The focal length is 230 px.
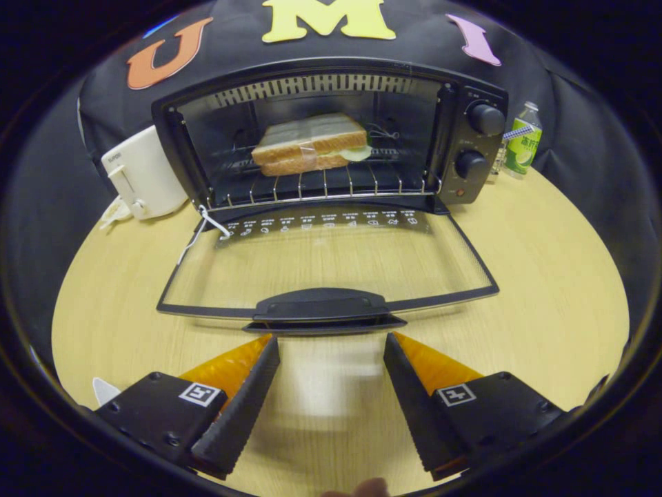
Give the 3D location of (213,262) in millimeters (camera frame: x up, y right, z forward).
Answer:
(-16, -123, 214)

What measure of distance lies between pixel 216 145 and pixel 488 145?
291 mm

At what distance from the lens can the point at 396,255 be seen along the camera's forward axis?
21.6 cm

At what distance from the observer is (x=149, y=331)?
0.482 feet

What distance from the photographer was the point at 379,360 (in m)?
0.139

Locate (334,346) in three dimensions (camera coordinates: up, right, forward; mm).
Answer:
(-81, 3, 149)

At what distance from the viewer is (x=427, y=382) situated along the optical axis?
80 mm

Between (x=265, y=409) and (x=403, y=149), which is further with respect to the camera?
(x=403, y=149)

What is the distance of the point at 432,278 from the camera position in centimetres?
19.4

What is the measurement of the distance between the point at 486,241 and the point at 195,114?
0.354 meters

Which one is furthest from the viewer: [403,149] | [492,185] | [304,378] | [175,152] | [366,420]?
[492,185]

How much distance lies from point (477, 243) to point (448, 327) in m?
0.132

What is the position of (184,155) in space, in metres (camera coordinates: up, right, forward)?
(0.103, -0.139, 0.164)

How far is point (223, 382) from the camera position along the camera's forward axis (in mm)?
80

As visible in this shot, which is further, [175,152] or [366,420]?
[175,152]

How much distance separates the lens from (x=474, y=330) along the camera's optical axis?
151 millimetres

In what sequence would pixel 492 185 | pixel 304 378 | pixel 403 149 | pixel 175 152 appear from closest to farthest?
1. pixel 304 378
2. pixel 175 152
3. pixel 403 149
4. pixel 492 185

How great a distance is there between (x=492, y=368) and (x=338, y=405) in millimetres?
126

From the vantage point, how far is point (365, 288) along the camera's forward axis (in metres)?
0.188

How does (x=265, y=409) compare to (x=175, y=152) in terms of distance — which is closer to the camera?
(x=265, y=409)

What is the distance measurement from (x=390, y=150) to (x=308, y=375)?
298 mm

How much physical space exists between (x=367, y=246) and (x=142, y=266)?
27.9 centimetres

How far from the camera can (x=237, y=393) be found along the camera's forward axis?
0.074m
